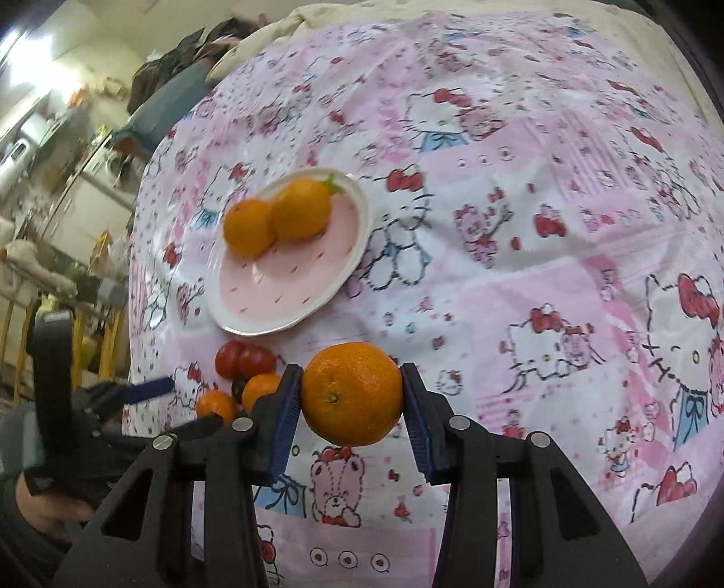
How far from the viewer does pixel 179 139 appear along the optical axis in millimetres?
421

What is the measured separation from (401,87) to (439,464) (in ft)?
1.454

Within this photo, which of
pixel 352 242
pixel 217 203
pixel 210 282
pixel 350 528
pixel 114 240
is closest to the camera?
pixel 350 528

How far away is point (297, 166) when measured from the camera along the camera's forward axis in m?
0.314

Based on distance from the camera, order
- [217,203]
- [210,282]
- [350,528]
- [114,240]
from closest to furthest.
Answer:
[350,528], [210,282], [217,203], [114,240]

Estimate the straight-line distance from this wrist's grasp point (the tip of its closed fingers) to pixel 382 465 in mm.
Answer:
81

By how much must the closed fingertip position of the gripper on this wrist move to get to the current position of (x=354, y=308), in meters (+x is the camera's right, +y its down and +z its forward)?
(0.002, -0.031, 0.088)

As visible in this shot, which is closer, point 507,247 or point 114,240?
point 507,247

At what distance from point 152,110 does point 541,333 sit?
2.481 ft

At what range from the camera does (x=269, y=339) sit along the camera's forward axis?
0.244 m

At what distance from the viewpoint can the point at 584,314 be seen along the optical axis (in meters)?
0.144

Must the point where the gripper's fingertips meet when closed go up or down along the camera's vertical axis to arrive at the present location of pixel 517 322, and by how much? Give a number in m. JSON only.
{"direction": "up", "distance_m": 0.022}

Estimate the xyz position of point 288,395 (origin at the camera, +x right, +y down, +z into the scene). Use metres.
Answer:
(-0.023, 0.035, 0.098)

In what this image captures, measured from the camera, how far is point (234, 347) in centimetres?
23.9

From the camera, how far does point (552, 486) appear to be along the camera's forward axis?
5.0 cm

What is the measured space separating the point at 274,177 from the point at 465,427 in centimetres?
35.0

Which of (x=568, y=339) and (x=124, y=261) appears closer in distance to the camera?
(x=568, y=339)

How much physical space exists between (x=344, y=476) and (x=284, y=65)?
0.715 meters

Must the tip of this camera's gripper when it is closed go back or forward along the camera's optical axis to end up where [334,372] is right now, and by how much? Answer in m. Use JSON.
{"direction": "back", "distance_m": 0.025}

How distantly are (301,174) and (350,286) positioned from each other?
15.9 cm

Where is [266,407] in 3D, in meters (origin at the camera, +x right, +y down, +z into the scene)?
(-0.030, 0.038, 0.091)

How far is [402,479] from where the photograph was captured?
5.91 inches

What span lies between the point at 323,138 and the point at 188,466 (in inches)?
14.26

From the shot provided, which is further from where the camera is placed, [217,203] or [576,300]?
[217,203]

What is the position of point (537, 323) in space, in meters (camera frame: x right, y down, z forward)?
(0.127, 0.015, 0.158)

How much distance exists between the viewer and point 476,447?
0.066 m

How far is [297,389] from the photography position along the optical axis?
0.107 meters
